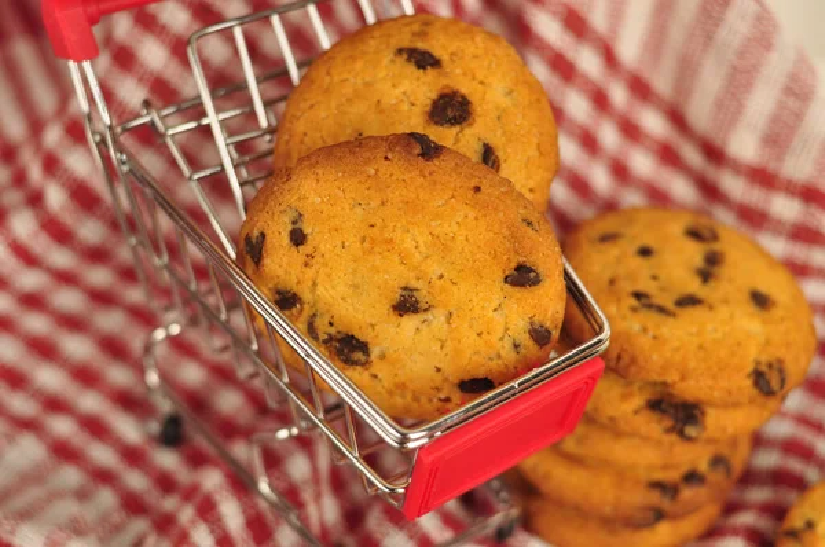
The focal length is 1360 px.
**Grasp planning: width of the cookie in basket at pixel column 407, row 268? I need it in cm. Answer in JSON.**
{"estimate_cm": 5.5}

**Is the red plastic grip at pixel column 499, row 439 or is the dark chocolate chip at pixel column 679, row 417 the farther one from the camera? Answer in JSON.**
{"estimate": "dark chocolate chip"}

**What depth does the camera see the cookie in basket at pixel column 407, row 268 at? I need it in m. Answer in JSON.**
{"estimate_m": 0.224}

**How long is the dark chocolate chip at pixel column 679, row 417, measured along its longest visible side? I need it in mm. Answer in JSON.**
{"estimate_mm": 13}

